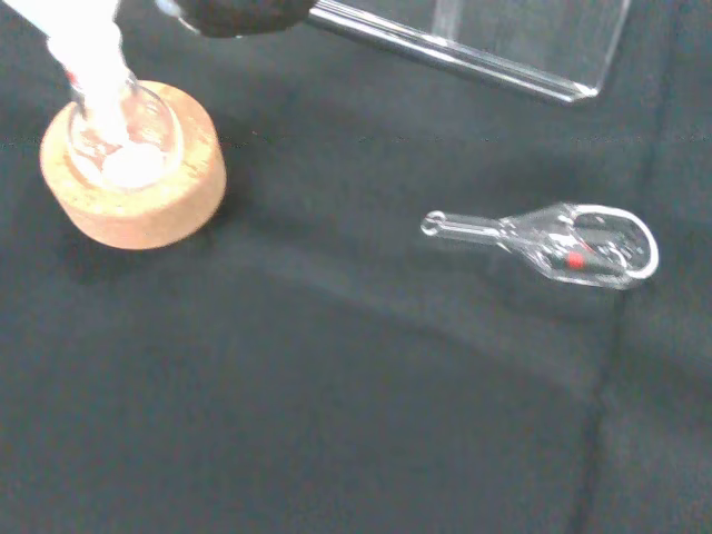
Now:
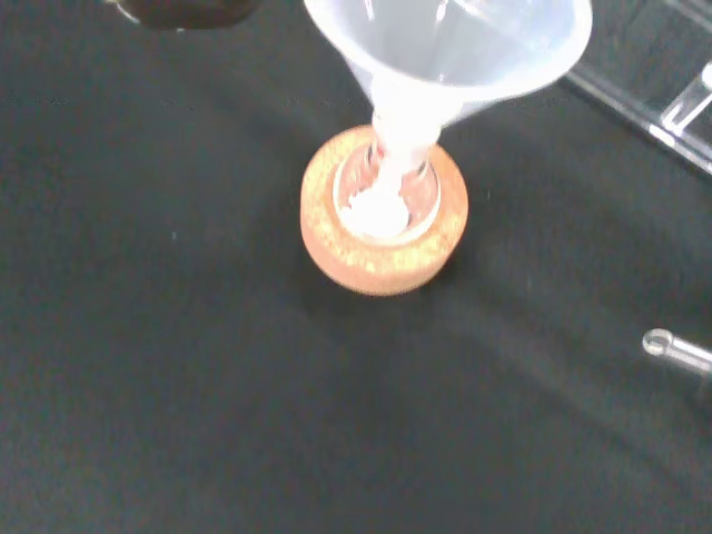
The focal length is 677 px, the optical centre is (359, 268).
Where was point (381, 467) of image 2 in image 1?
[172, 409]
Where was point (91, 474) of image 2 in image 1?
out of view
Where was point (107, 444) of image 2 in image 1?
out of view
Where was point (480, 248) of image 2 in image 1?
[254, 184]
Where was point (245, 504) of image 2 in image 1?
[26, 478]
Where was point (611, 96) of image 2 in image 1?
[366, 27]
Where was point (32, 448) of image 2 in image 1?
out of view
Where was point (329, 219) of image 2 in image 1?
[71, 176]
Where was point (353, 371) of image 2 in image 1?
[133, 324]
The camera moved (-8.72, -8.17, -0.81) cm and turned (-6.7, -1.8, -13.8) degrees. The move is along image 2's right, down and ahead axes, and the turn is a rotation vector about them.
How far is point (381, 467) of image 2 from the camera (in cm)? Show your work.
In image 1: (172, 409)
Lens distortion: small
With the camera's turn undone = (172, 409) rotated by (6.7, 1.8, 13.8) degrees = (179, 283)
Disparity in x = 179 - 381 = -202 px
Pixels from centre = 179 - 359 = -180 px
Depth = (focal length · move right - pixels from centre · move ahead) / disparity = (677 · (-8.72) - (-180) · (-0.81)) / (-202) = (-5903.44 - 145.8) / (-202) = -6049.24 / (-202) = 29.9 cm
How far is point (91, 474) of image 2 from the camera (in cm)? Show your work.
In image 1: out of view, so can't triangulate
Estimated depth ≈ 28.7 cm
